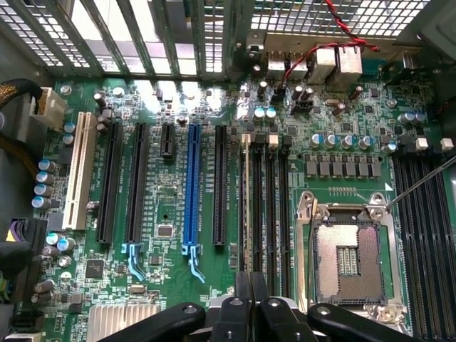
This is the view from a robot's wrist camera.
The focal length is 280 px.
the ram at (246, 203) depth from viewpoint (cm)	21.0
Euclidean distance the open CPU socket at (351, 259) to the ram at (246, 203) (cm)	8.8
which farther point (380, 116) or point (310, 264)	point (380, 116)
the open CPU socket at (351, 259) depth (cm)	20.5
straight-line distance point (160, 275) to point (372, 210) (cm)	16.5
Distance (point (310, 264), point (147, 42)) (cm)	19.3
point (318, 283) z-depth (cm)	20.0
